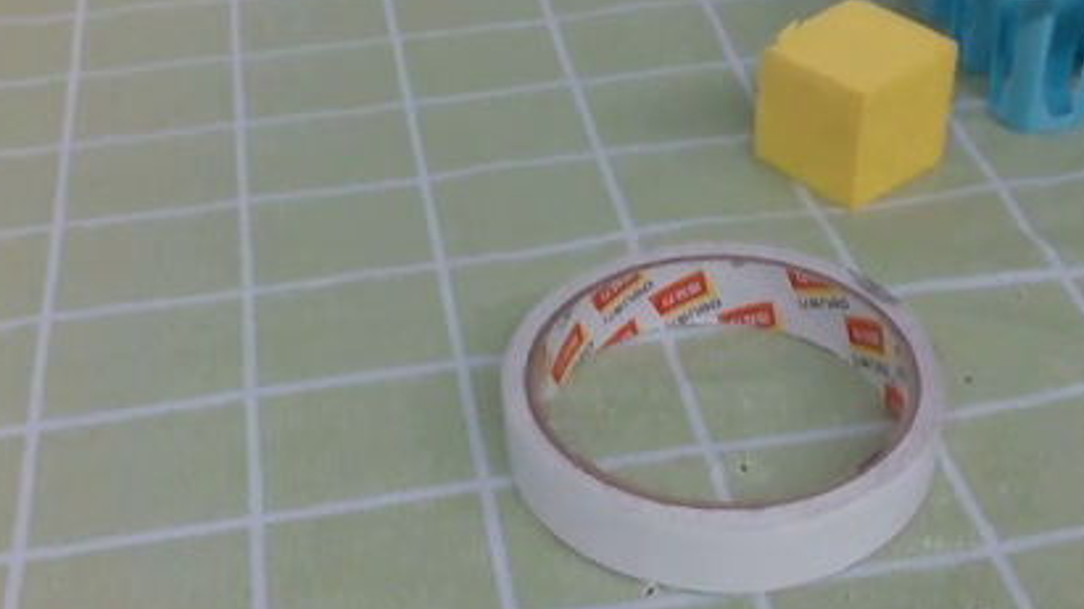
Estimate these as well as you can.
Question: The yellow cube — how wide is it in reality? Answer in a sentence.
Answer: In reality, the yellow cube is 51 mm wide.

Question: Along the viewing direction, how far away is the green gridded table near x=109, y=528? Answer in a sentence.
Answer: The range from the camera to the green gridded table is 336 mm.

Question: So how far away from us is the yellow cube in this picture? Answer in a sentence.
Answer: Relative to the camera, the yellow cube sits at a depth of 394 mm.

